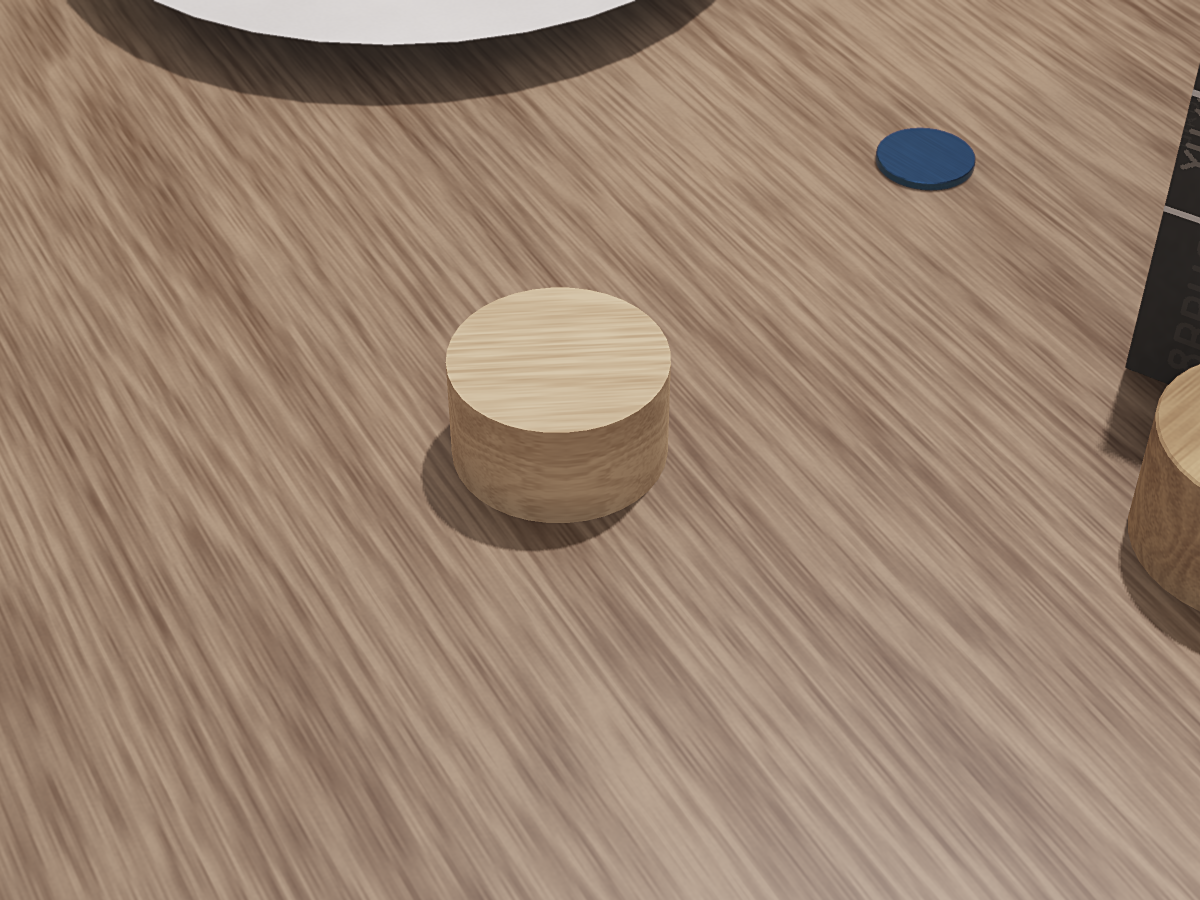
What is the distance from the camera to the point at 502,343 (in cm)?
33.6

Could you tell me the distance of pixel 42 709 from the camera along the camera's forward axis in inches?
11.92

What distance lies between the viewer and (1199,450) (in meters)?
0.310

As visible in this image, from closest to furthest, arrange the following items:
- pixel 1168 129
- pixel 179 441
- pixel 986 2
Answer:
pixel 179 441
pixel 1168 129
pixel 986 2

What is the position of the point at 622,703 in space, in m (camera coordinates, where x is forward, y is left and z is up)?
(0.304, -0.004, -0.040)

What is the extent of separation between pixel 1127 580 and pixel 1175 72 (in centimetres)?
16.4

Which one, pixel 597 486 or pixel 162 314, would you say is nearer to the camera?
pixel 597 486

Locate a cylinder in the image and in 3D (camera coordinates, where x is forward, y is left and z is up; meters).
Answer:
(559,404), at (0.324, 0.007, 0.008)

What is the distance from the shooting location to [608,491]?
331 mm

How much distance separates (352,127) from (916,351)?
0.450 ft

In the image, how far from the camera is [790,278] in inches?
15.11

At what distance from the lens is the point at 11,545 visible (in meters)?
0.329

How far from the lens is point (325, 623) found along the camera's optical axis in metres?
0.316

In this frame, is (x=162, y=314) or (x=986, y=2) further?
(x=986, y=2)

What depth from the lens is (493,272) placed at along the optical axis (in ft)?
1.263

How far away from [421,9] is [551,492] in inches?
6.18

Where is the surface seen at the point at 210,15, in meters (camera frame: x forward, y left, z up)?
(0.430, 0.087, 0.097)

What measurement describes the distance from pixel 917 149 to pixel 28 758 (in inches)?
8.84
